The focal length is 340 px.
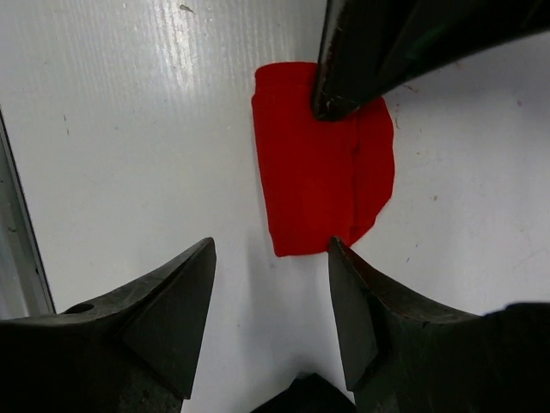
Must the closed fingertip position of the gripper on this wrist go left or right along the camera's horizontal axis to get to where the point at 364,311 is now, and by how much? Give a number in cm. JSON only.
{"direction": "right", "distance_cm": 2.5}

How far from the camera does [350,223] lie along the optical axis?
174mm

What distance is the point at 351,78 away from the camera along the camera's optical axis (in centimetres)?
14.2

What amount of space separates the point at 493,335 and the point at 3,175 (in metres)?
0.24

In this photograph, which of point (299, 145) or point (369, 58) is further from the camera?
point (299, 145)

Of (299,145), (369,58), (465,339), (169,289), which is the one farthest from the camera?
(299,145)

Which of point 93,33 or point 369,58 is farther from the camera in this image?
point 93,33

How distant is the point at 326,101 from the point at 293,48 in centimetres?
4.5

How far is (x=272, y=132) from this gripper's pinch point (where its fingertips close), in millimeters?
52

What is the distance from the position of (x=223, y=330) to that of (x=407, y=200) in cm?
13.7

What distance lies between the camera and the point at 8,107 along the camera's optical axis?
183mm

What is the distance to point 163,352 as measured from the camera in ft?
0.29

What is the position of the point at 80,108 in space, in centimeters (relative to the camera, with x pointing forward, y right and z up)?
(18.3, -11.0, 5.2)

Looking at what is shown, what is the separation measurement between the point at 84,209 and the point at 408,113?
0.629 ft

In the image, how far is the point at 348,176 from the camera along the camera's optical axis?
17.0 cm

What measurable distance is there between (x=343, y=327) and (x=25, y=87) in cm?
20.3

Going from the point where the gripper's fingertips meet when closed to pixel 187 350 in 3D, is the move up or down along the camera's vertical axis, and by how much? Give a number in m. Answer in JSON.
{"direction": "down", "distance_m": 0.028}

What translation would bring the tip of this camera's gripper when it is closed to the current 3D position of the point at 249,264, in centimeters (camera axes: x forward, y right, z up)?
(5.2, -1.4, -1.7)

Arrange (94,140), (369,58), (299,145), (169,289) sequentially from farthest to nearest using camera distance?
1. (94,140)
2. (299,145)
3. (369,58)
4. (169,289)

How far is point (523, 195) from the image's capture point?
194mm

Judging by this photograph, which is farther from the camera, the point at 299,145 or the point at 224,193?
the point at 224,193

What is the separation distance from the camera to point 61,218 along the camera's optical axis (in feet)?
0.64

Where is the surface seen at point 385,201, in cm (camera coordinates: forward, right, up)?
(19.2, 5.9, 0.2)

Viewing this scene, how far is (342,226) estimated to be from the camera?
0.17 m

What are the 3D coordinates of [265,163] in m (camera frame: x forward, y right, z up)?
(0.163, -0.008, 0.020)

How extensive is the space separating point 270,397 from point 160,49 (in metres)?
0.22

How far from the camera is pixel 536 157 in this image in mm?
189
